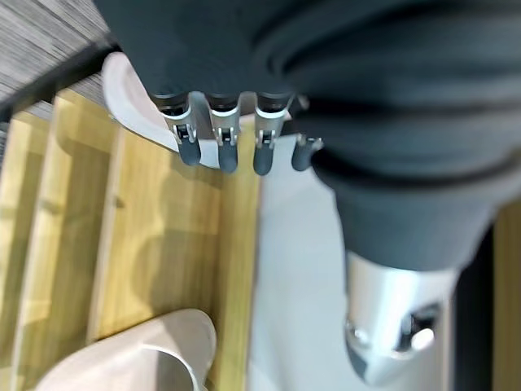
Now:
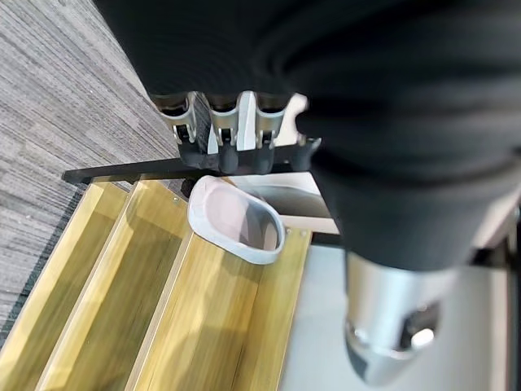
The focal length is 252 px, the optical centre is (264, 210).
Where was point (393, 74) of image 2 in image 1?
on the gripper
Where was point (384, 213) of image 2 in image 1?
on the gripper
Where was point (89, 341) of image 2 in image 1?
[59, 271]
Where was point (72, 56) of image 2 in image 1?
out of view
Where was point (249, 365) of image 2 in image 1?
[225, 262]
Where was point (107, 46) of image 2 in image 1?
out of view
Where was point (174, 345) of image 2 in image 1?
[138, 249]
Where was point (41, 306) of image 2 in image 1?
[5, 256]
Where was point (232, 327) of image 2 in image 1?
[201, 232]
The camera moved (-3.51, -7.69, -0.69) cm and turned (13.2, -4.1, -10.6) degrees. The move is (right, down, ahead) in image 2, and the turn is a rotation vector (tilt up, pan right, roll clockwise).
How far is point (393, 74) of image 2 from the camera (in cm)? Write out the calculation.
Same point in image 1: it moves with the camera, so can't triangulate
Depth by eye ≈ 4.0 cm
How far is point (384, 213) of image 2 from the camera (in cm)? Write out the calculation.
Same point in image 1: it moves with the camera, so can't triangulate
Depth by eye ≈ 4.9 cm
